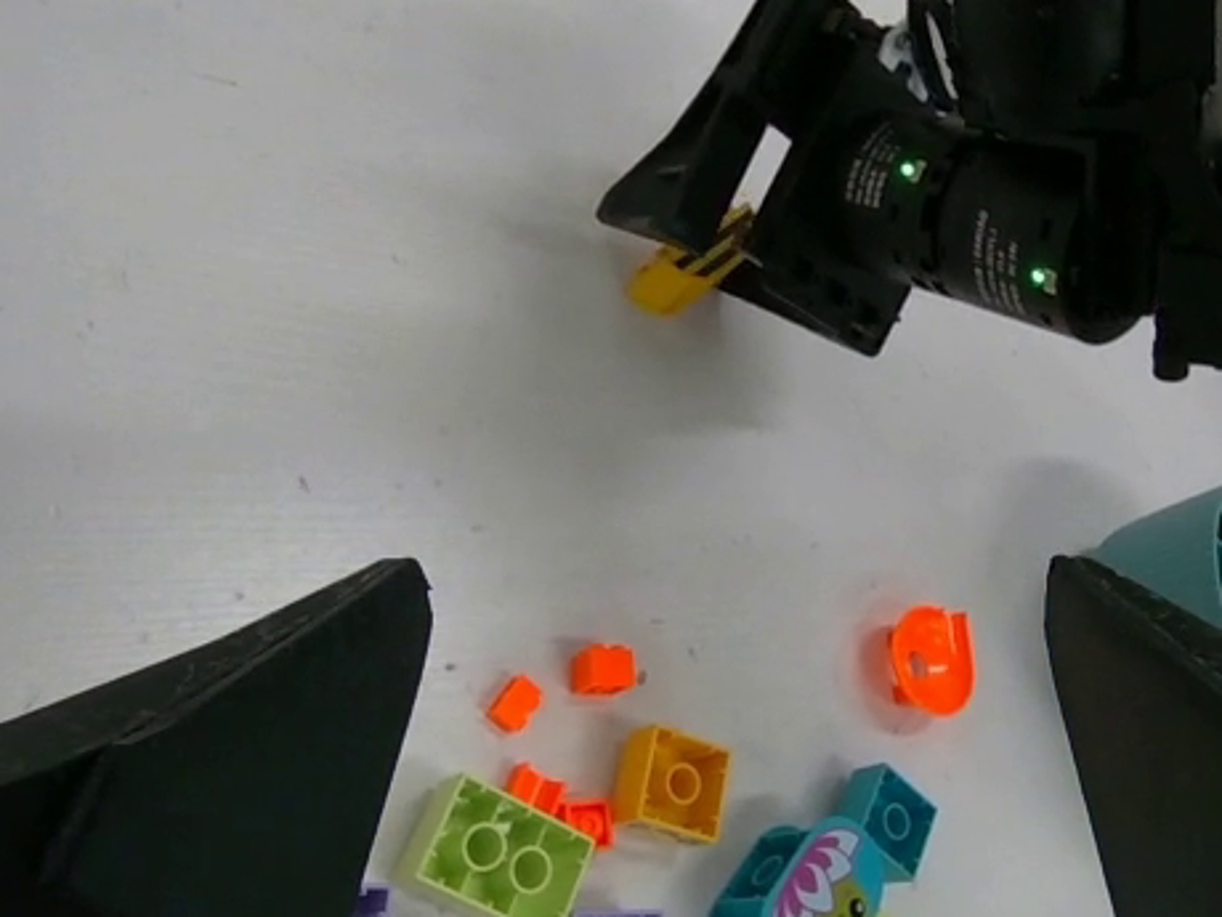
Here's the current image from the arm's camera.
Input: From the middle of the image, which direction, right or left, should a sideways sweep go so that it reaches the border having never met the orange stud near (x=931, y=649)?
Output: Left.
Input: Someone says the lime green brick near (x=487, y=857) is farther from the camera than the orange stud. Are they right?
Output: No.
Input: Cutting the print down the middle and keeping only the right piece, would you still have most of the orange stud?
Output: Yes.
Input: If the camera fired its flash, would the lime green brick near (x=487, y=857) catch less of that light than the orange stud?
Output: No.
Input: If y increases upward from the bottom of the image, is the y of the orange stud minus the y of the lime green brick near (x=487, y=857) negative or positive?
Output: Positive.
